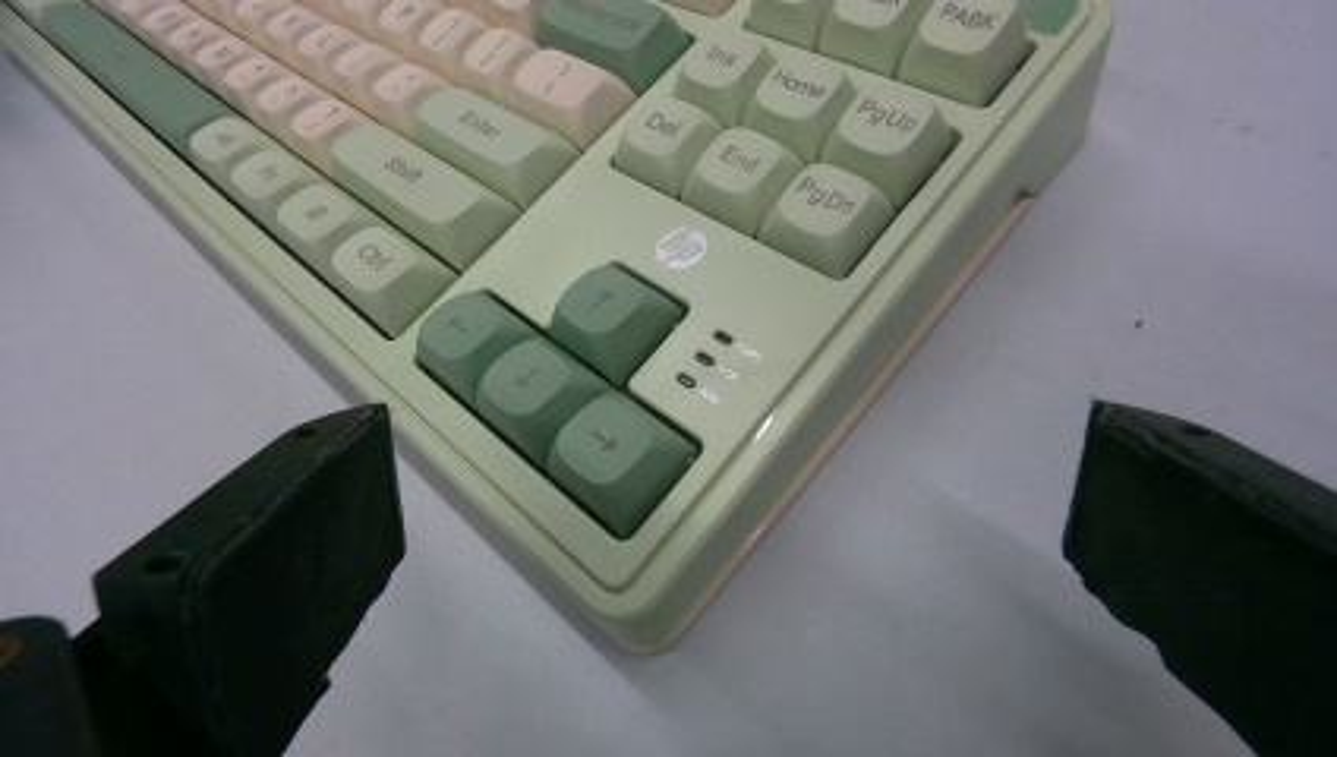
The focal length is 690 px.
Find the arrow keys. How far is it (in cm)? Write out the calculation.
Position in the image: (543, 380)
Endpoints: (502, 430), (568, 358)
Span in pixels = sqrt((568 - 502)^2 + (430 - 358)^2) = 98 px
Real span: about 1.6 cm
Depth = focal length * real span / span in pixels = 690 * 1.6 / 98 = 11.3 cm
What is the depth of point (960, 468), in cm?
12.5
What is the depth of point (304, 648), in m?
0.070
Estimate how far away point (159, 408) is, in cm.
16.6
